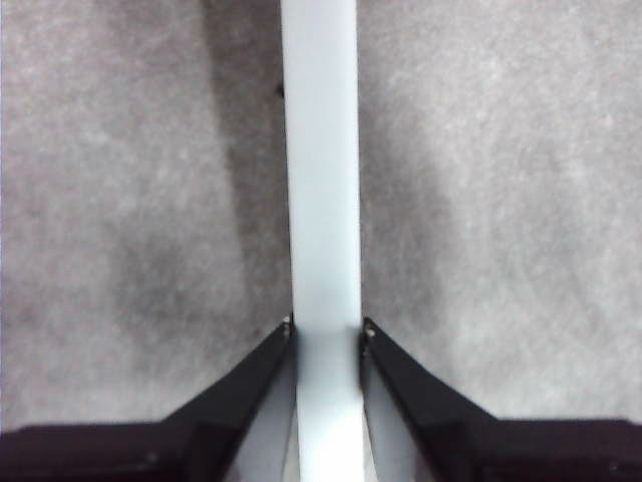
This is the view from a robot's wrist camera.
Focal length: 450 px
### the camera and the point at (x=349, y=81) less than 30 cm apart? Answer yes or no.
Yes.

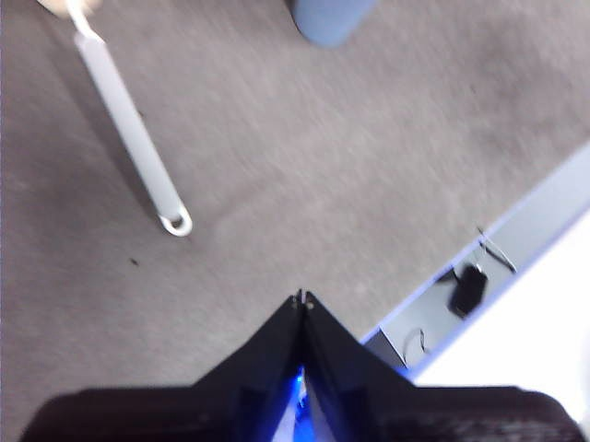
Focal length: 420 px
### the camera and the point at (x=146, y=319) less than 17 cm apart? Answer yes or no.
No.

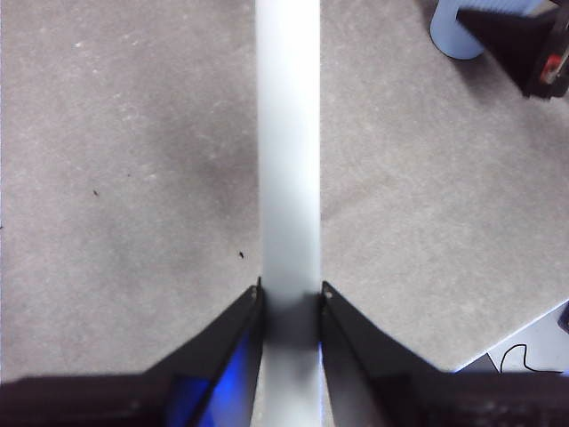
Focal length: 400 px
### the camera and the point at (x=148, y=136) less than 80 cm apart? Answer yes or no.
Yes.

